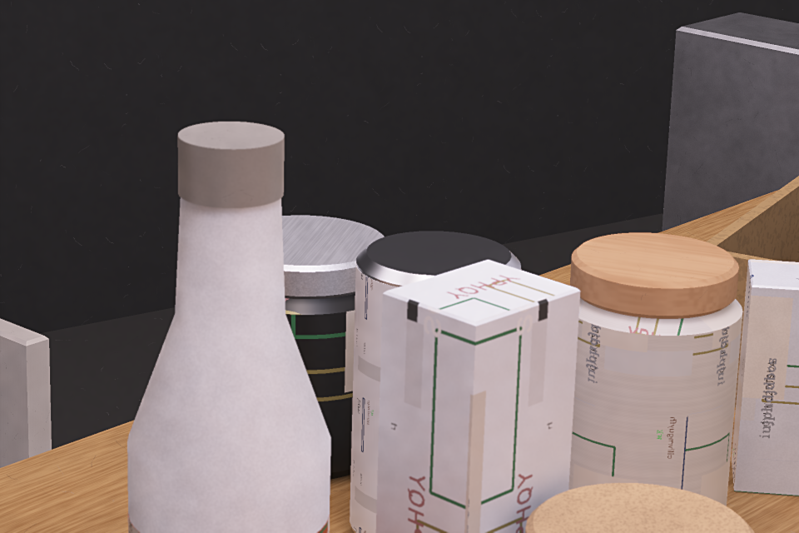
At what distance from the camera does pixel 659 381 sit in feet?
2.750

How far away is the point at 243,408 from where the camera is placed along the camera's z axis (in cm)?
61.7

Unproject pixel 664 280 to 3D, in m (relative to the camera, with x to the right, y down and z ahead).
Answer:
(0.101, 0.005, 0.832)

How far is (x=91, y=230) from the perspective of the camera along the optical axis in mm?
3277

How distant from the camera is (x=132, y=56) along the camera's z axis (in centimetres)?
323.5

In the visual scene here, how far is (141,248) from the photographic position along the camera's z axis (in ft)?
10.947

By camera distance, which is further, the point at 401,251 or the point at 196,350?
the point at 401,251

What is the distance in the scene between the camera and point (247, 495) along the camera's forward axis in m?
0.619

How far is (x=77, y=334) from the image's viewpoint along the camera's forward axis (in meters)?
3.276

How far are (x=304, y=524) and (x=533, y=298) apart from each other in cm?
9.3

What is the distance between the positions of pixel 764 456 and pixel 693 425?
111 millimetres

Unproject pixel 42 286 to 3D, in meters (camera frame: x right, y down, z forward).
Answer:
(-0.532, 0.030, 3.256)

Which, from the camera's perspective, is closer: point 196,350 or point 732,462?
point 196,350

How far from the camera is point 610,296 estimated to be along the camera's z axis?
837 mm

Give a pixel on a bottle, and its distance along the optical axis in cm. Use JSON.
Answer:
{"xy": [230, 360], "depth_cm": 61.7}

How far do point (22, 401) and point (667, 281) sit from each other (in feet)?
5.821

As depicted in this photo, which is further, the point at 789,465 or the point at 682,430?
the point at 789,465

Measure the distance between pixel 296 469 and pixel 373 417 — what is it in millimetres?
245
